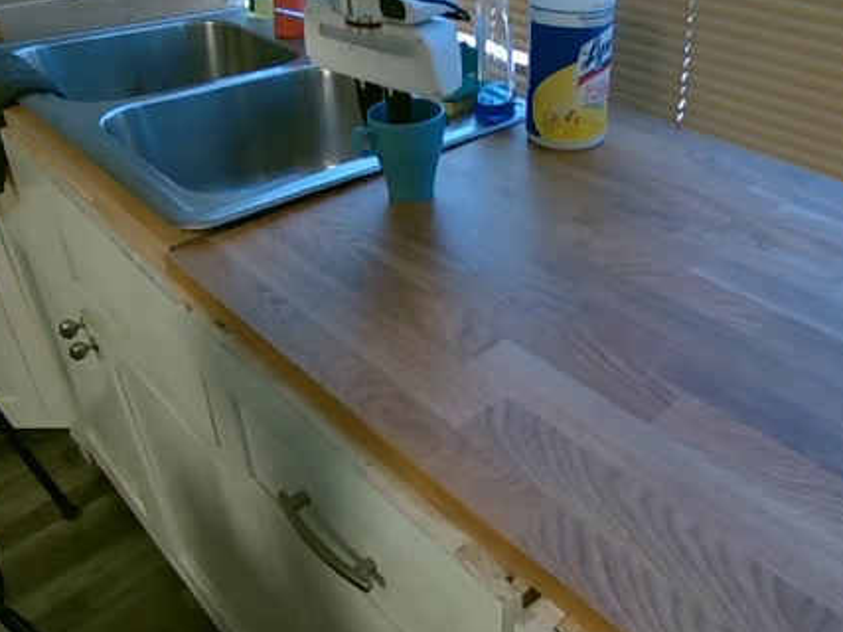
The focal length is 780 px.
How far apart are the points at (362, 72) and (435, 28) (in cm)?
11.7
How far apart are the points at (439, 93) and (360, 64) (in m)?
0.110
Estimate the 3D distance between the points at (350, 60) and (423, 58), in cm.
11.0
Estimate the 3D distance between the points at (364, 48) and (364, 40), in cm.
0.8
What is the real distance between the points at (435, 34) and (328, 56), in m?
0.162
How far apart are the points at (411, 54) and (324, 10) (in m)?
0.121
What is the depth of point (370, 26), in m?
0.770
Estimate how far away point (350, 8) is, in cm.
75.3
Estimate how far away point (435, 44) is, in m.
0.741
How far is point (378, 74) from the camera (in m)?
0.808
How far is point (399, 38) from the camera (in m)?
0.769
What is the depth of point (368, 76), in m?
0.819
